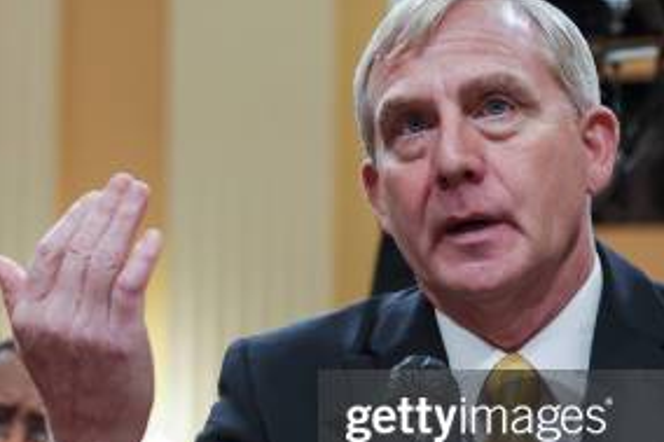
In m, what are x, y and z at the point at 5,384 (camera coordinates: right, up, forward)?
(-0.67, -0.34, 4.71)

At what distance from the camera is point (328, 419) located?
237 cm

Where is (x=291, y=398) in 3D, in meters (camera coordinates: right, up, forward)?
(-0.04, -0.19, 2.42)

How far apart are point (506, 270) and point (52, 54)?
18.5 ft

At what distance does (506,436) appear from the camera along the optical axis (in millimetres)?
2242

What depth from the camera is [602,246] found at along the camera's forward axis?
2.53 m

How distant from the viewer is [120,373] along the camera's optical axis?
2.12m

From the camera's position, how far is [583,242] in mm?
2443

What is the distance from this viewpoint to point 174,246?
7.62 meters

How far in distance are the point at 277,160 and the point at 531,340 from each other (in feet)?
17.2

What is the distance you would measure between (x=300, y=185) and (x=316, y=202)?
0.08 metres

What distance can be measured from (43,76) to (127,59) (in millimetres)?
295

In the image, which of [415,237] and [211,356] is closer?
[415,237]

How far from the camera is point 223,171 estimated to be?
25.2 ft

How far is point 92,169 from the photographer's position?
7.80 meters

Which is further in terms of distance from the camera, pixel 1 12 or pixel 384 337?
pixel 1 12

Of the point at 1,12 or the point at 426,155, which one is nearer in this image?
the point at 426,155

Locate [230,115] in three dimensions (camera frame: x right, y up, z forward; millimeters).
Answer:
(-339, 351, 7705)

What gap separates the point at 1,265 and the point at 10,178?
560 centimetres

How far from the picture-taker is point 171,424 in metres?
7.49

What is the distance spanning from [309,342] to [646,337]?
14.0 inches
